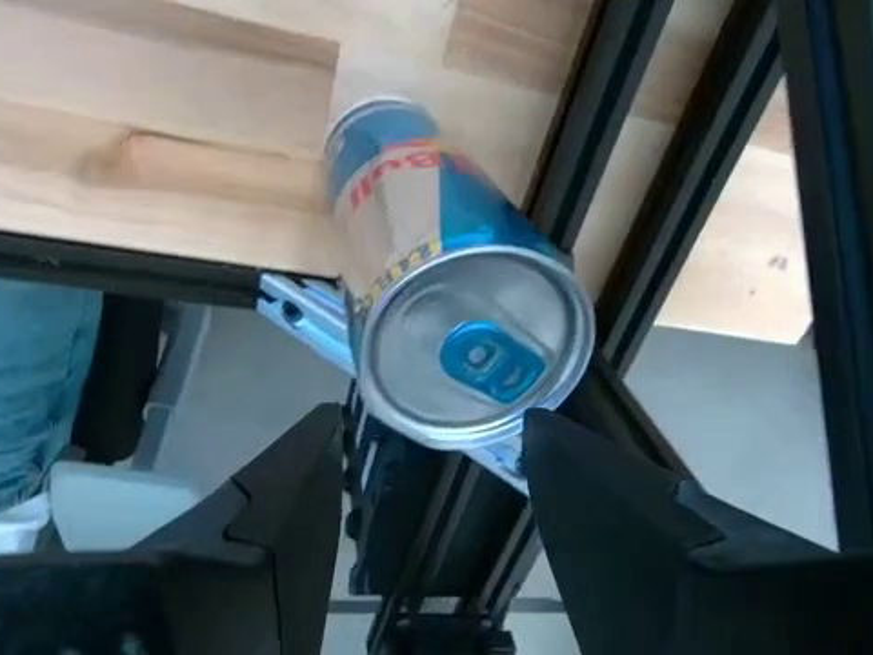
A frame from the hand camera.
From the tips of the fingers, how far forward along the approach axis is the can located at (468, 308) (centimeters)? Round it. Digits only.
2
